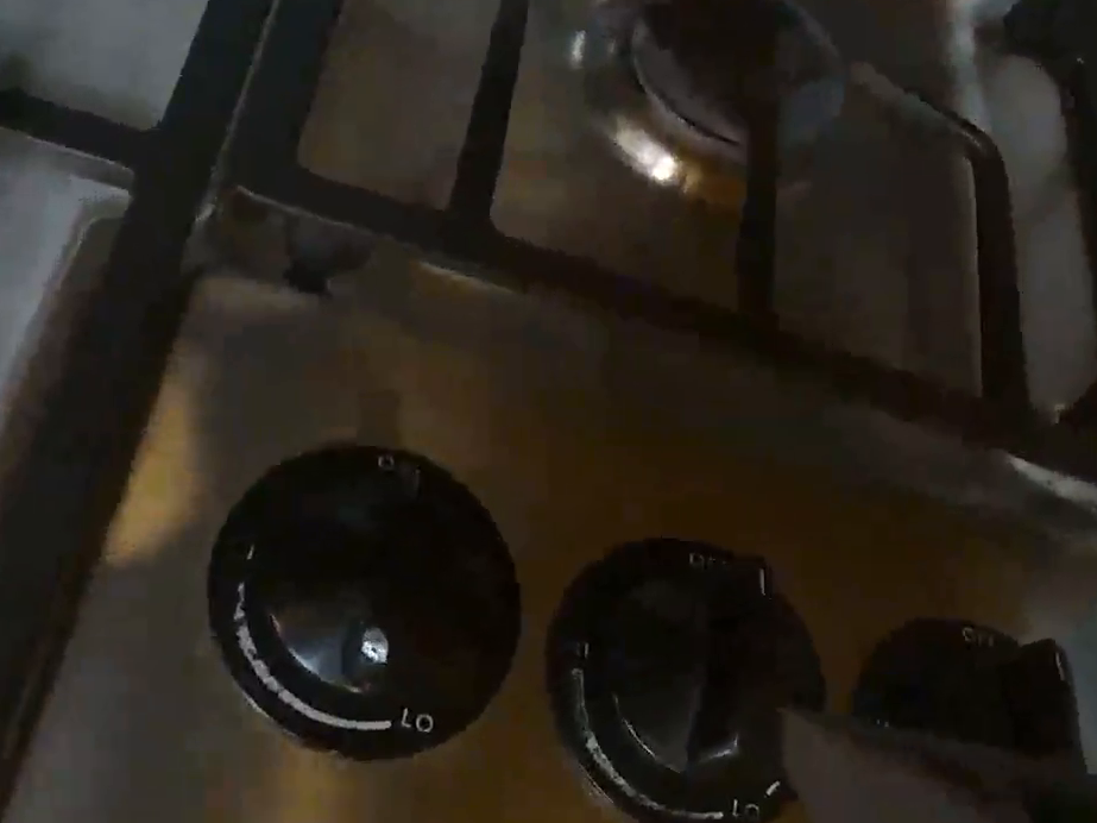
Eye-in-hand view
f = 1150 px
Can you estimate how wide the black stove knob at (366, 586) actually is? Approximately 6.5 cm.
